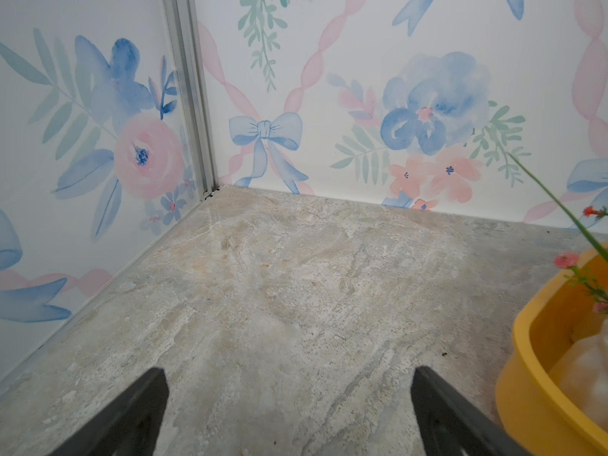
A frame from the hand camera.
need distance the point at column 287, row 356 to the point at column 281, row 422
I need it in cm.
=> Roughly 4.8 centimeters.
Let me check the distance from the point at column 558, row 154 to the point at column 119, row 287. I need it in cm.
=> Roughly 62.3 centimeters.
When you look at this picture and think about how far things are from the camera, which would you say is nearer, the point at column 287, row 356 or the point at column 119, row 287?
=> The point at column 287, row 356.
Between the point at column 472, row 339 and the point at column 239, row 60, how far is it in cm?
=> Roughly 48.0 centimeters.
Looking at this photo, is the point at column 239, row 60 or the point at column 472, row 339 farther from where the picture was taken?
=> The point at column 239, row 60.
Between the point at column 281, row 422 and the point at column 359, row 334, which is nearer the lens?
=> The point at column 281, row 422.
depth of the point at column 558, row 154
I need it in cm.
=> Roughly 40.6 centimeters.
